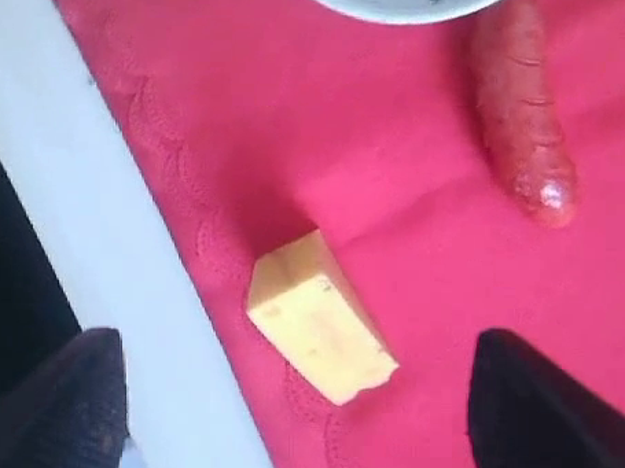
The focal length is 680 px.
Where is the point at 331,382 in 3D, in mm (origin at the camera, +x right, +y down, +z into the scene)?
(8, 61, 287)

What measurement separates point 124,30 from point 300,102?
92 mm

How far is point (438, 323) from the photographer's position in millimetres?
291

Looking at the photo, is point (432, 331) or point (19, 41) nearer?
point (432, 331)

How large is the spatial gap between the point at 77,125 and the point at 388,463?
0.686ft

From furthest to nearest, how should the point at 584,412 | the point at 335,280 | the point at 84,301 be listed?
the point at 84,301 > the point at 335,280 > the point at 584,412

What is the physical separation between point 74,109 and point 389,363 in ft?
0.619

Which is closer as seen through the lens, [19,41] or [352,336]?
[352,336]

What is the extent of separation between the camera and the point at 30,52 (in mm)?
326

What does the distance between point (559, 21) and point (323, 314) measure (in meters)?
0.155

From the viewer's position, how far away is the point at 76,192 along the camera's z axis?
32.3 cm

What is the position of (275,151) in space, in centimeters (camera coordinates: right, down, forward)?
(-1.7, -3.7, 30.0)

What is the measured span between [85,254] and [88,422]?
236mm

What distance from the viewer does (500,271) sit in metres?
0.286

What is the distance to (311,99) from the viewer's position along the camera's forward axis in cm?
29.7

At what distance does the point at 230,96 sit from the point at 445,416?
0.167m

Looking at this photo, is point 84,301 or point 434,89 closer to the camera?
point 434,89

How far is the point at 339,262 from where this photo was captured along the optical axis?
0.297m

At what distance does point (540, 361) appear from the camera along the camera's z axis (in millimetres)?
104

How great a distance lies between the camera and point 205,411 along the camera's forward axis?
31.1 centimetres

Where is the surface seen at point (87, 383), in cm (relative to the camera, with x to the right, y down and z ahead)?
(-3.2, 2.1, 9.8)

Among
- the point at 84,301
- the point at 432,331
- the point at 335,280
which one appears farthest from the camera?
the point at 84,301

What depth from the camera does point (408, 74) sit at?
0.951ft
